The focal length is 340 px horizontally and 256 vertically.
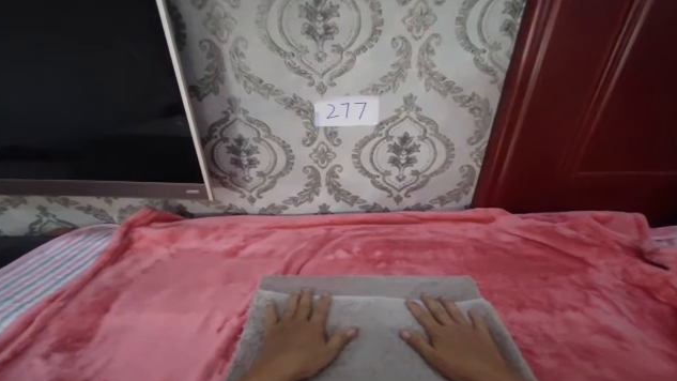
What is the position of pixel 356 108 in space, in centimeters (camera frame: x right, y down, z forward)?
(3.6, -21.3, 71.8)

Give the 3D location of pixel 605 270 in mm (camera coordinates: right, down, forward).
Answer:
(482, 190, 624)

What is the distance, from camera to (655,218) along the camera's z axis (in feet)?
2.720

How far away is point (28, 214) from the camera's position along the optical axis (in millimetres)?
866

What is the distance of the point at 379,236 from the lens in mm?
739

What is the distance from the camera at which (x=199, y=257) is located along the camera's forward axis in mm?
666

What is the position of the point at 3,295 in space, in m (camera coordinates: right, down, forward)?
(-0.590, 0.243, 0.567)

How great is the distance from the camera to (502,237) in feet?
2.456

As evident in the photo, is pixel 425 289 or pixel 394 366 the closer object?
pixel 394 366

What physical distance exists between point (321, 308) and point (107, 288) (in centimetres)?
37.8

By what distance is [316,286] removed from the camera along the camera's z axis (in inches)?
20.80

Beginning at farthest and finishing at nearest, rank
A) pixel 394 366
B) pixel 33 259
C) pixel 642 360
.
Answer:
pixel 33 259, pixel 642 360, pixel 394 366

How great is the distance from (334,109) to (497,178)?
40.5 cm

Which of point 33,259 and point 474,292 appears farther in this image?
point 33,259

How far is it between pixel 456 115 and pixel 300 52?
344 millimetres

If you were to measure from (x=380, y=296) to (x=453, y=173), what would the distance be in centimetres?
43.9

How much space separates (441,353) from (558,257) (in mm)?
423

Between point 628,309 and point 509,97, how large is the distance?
0.514 metres

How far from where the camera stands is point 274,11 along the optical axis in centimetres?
63.3

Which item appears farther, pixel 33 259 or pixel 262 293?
pixel 33 259

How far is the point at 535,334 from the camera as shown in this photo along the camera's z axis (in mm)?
475

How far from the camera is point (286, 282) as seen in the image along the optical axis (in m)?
0.537

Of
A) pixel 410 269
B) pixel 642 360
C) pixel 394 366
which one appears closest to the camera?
pixel 394 366
